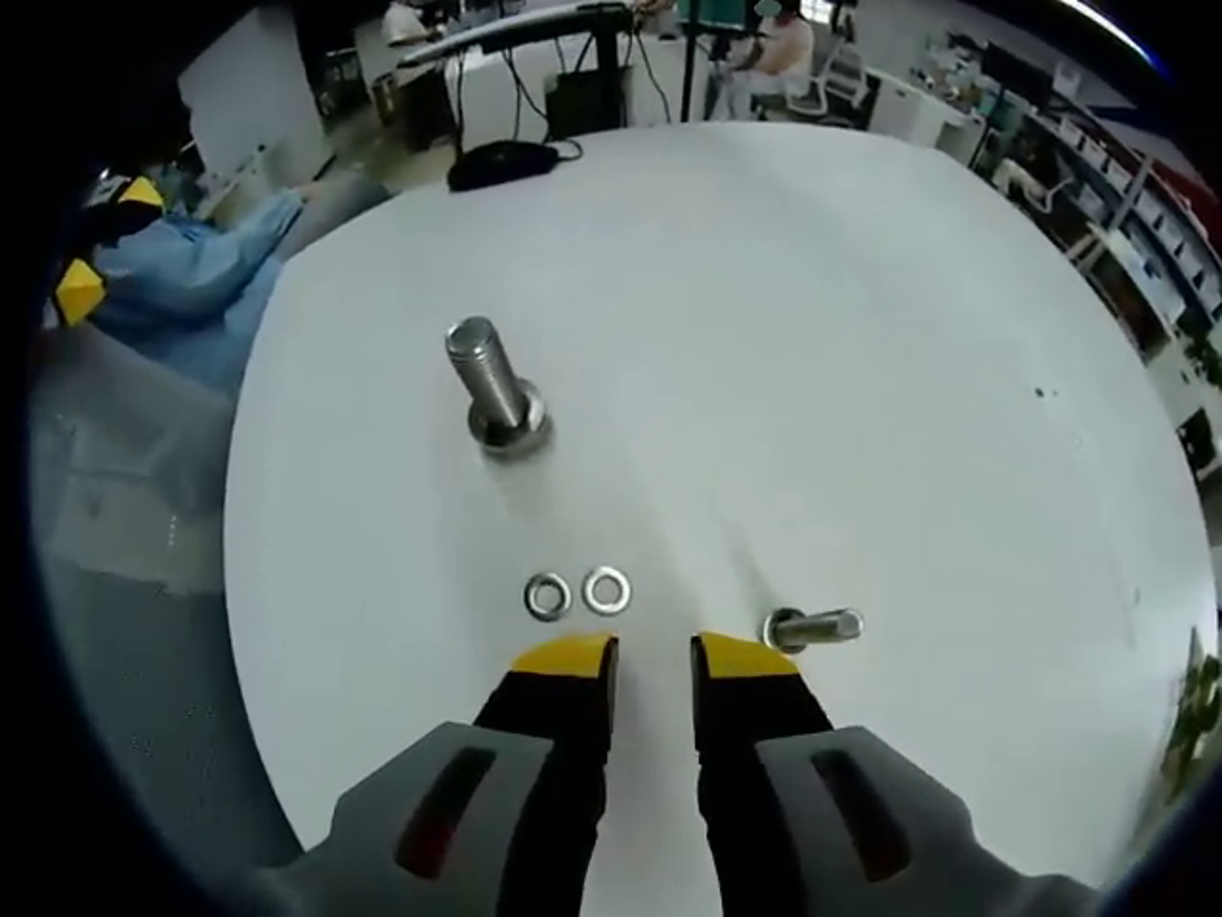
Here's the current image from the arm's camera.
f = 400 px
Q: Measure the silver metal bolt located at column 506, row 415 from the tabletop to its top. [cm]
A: 6.6 cm
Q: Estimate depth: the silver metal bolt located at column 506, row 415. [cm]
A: 15.7 cm
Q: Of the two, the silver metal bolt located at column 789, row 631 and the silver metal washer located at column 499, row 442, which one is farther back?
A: the silver metal washer
